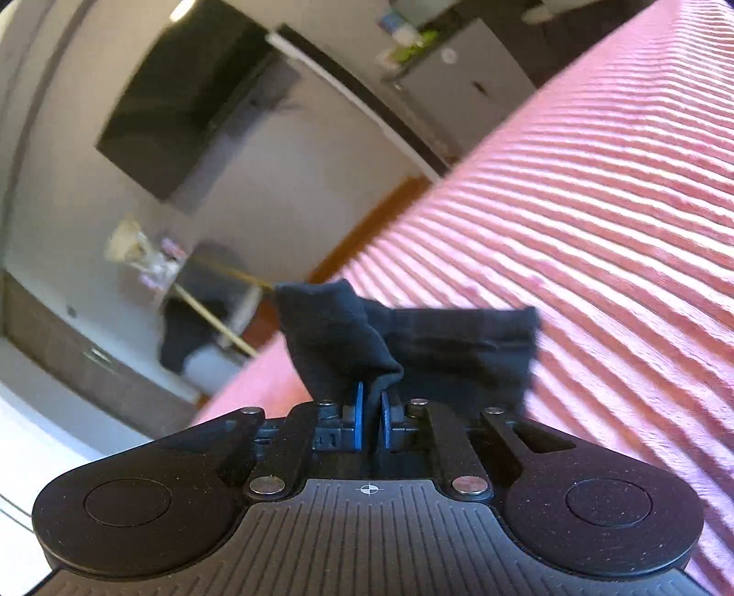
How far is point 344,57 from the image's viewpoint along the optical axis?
3.662 ft

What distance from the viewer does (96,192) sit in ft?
4.659

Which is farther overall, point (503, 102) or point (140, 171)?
point (140, 171)

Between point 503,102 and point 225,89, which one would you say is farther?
point 225,89

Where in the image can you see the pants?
[340, 339]

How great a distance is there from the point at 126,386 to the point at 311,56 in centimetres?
289.3

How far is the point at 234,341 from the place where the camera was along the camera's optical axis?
5.170 ft

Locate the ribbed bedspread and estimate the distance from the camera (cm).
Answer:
[574, 229], 16.3 cm

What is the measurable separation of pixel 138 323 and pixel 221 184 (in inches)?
50.31

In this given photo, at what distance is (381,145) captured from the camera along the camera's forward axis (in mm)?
1475

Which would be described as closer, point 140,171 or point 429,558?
point 429,558

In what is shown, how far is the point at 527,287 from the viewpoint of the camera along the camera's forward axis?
0.559 feet

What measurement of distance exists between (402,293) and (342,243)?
1.548 metres

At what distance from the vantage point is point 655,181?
0.127 meters

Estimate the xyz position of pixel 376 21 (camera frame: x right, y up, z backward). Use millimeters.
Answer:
(18, 1128, -1022)

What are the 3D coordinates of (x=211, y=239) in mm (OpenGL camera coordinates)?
(-861, 364, -1697)

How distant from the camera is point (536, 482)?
0.054 metres

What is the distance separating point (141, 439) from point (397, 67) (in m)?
3.623

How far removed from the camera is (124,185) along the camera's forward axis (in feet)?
4.691
